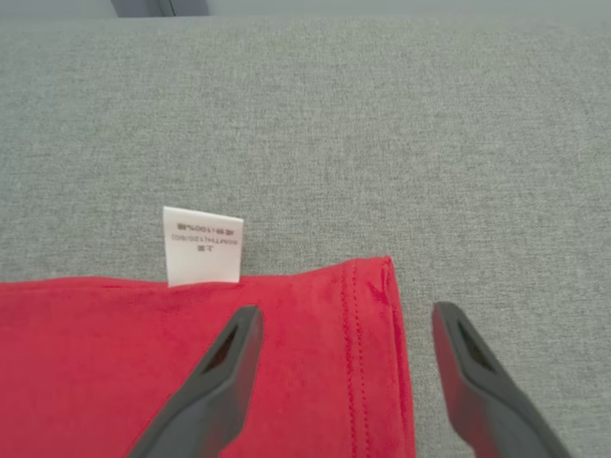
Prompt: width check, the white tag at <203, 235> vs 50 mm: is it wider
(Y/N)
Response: N.

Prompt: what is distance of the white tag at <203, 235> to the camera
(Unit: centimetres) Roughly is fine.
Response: Approximately 15 cm.

